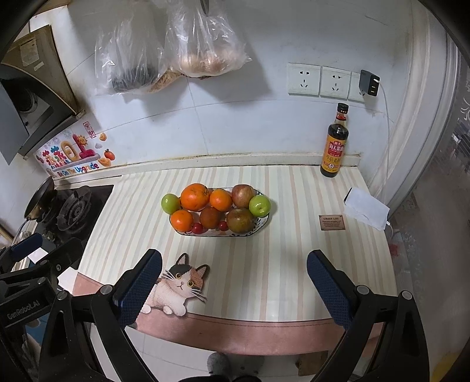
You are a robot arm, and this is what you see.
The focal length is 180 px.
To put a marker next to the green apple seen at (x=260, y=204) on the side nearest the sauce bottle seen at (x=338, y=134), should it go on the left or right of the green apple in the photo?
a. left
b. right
b.

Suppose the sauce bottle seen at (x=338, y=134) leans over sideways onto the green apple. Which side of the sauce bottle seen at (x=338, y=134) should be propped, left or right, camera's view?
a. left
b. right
a.

